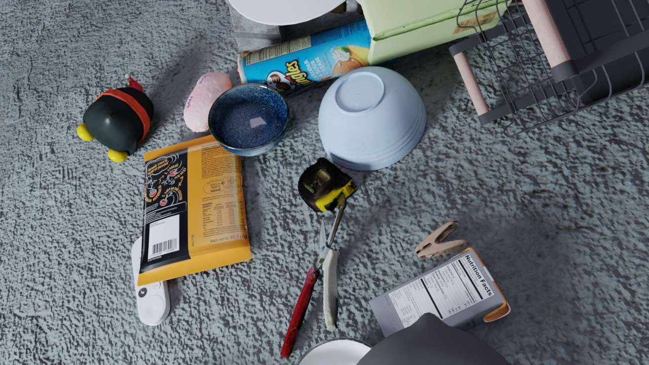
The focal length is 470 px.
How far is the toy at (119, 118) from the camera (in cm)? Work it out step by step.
Edges: (130, 75), (84, 140)
Actual span across the line of sight ≈ 13.0 cm
Apparent span = √((130 - 84)² + (140 - 75)²) = 80 px
Distance from the camera = focal length · actual span / apparent span = 470 · 13.0 / 80 = 76.4 cm
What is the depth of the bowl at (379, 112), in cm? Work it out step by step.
Edges: (318, 118), (426, 118)
Actual span across the line of sight ≈ 14.4 cm
Apparent span = 426 - 318 = 108 px
Distance from the camera = focal length · actual span / apparent span = 470 · 14.4 / 108 = 62.7 cm
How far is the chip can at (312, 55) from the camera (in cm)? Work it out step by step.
Edges: (240, 79), (370, 42)
Actual span across the line of sight ≈ 20.1 cm
Apparent span = √((370 - 240)² + (79 - 42)²) = 135 px
Distance from the camera = focal length · actual span / apparent span = 470 · 20.1 / 135 = 70.0 cm
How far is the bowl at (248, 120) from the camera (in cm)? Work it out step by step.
Edges: (207, 119), (289, 119)
Actual span across the line of sight ≈ 11.8 cm
Apparent span = 289 - 207 = 82 px
Distance from the camera = focal length · actual span / apparent span = 470 · 11.8 / 82 = 67.6 cm
